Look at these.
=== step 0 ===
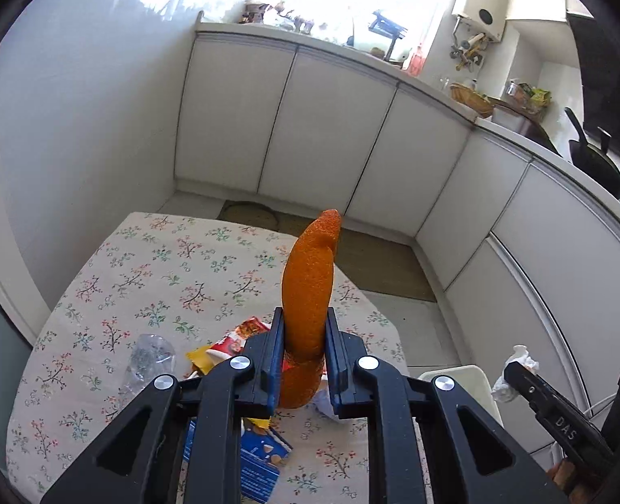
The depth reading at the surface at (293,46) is 67.2 cm.
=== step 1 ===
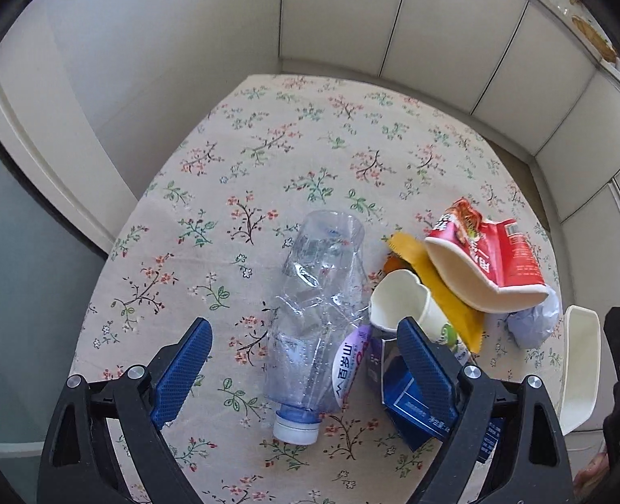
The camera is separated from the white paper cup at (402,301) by 15.8 cm.
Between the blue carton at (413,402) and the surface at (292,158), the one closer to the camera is the blue carton at (413,402).
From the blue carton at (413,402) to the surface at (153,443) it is 13.3 cm.
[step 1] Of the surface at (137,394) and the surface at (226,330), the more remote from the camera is the surface at (226,330).
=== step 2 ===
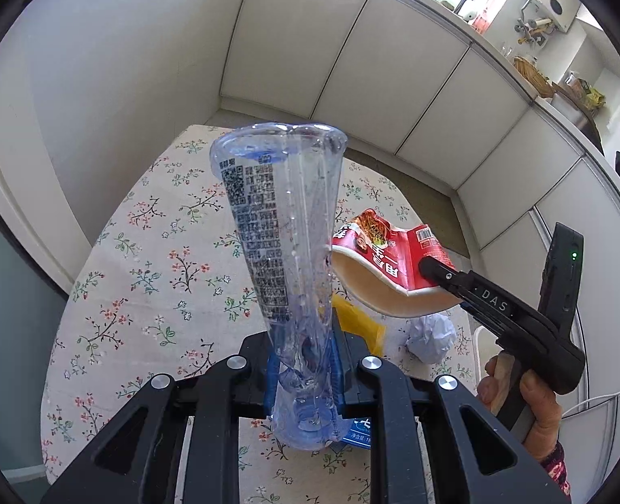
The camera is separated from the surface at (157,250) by 26.7 cm.
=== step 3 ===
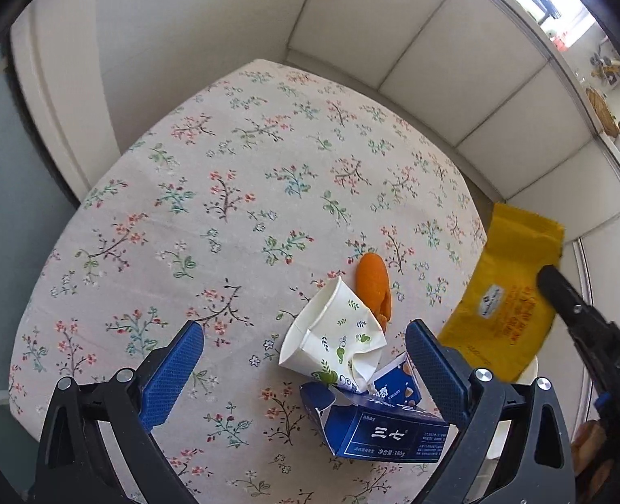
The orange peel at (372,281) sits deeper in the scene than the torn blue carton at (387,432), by 10.5 cm.
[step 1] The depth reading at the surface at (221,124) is 29.5 cm.
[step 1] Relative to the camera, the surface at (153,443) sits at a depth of 3.9 cm.
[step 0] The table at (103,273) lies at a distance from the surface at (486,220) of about 111.6 cm.
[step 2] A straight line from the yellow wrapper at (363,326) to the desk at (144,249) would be 28.9 cm long.
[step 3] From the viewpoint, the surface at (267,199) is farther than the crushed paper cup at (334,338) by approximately 7.6 cm.
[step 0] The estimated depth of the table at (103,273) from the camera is 32.8 cm.
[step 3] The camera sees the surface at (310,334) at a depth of 16.4 cm.
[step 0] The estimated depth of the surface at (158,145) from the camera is 73.6 cm.
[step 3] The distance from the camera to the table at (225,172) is 24.4 cm.
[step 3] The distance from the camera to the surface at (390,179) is 32.3 cm.
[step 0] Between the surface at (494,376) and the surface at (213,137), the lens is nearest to the surface at (494,376).
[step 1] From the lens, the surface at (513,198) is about 31.1 cm away.
